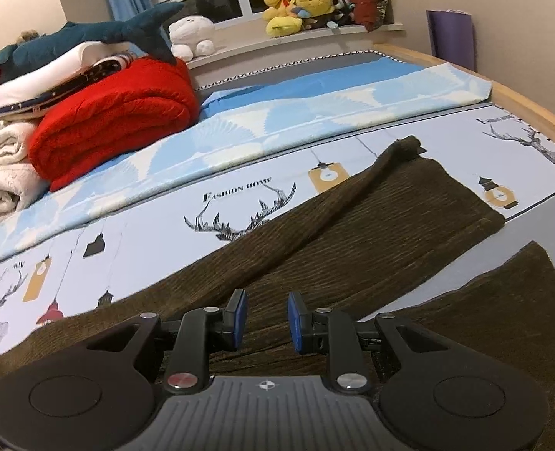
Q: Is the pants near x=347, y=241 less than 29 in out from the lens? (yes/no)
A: yes
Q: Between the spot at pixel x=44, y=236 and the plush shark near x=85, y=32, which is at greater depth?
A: the plush shark near x=85, y=32
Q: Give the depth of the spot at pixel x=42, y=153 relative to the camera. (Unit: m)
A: 0.644 m
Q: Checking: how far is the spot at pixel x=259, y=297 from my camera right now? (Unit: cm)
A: 29.0 cm
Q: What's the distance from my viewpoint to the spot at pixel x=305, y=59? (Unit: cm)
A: 112.9 cm
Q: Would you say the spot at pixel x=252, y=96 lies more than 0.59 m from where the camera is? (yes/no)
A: yes
